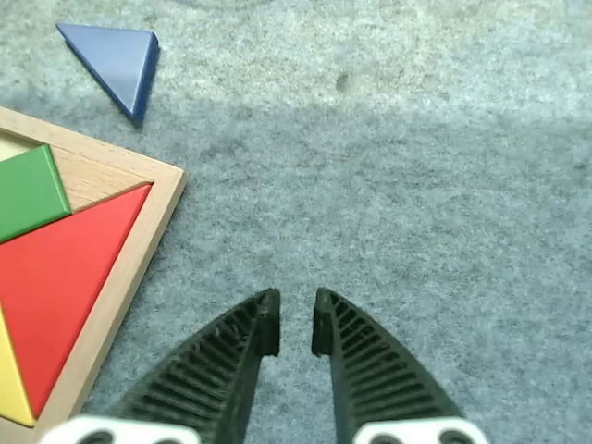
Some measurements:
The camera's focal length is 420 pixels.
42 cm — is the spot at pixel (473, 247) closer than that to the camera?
yes
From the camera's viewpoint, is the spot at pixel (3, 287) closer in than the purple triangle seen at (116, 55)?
yes
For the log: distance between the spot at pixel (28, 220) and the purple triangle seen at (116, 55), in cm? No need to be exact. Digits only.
8
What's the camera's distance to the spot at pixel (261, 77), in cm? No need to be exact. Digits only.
20
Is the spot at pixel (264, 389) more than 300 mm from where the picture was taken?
no
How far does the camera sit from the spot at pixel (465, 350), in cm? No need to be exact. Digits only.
17
